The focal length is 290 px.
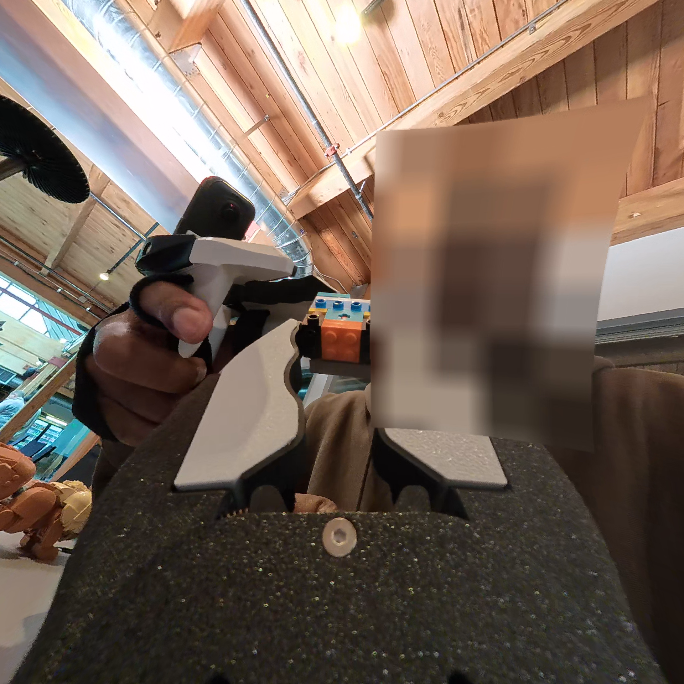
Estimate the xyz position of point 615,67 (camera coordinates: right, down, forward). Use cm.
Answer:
(153.6, -154.4, 161.3)

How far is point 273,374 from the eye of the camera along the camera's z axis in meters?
0.093

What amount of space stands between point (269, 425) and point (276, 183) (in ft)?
9.676

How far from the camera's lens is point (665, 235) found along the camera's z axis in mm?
1880

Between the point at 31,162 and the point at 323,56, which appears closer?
the point at 31,162

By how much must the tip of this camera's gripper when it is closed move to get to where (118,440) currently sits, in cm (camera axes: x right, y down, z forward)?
(-13.7, 7.0, 3.3)

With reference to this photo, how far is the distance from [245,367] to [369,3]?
2.524 m

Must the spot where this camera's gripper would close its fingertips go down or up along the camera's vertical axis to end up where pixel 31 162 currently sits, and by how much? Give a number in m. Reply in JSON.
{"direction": "up", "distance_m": 0.753}

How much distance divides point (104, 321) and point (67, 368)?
20.320 ft

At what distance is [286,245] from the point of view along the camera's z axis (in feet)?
7.029

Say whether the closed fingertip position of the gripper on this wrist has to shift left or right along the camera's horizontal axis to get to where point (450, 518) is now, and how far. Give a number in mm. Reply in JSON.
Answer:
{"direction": "right", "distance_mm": 20}

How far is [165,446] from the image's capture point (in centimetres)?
7.0

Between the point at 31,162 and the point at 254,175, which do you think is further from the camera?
the point at 254,175

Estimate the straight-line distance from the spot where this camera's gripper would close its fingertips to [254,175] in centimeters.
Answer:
216.3

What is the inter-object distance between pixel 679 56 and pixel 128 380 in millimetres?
2803

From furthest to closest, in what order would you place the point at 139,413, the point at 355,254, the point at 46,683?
1. the point at 355,254
2. the point at 139,413
3. the point at 46,683

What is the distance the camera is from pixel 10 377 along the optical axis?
4.590 m

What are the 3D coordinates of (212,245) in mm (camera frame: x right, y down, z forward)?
(-61, -45, 135)

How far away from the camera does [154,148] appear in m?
2.076

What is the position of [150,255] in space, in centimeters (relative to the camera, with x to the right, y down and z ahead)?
(-10.3, -4.7, 15.5)

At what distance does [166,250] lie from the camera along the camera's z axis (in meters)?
0.149

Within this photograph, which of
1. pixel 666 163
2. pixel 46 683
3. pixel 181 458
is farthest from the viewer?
pixel 666 163

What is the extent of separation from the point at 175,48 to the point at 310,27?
881 millimetres

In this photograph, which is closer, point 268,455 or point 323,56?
point 268,455

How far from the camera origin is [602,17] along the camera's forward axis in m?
1.268

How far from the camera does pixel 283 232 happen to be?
210.3 centimetres
